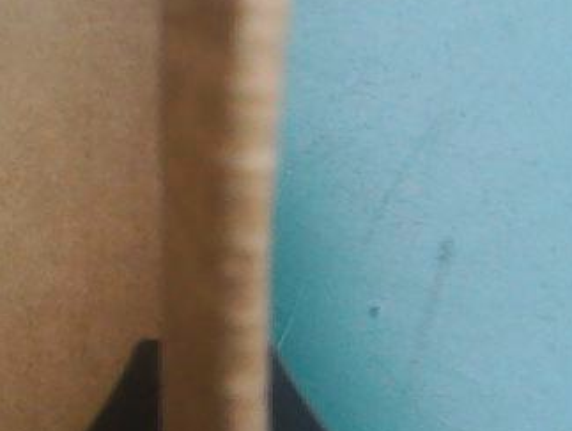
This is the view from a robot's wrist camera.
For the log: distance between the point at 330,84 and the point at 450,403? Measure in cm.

14.1

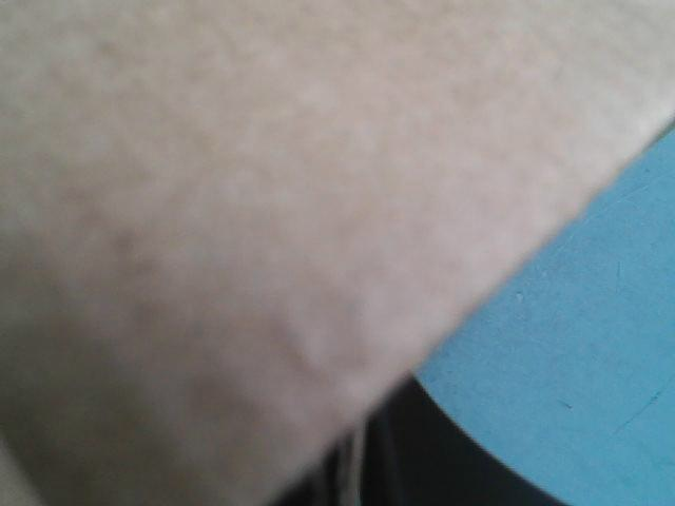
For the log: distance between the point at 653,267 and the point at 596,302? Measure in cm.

3.1

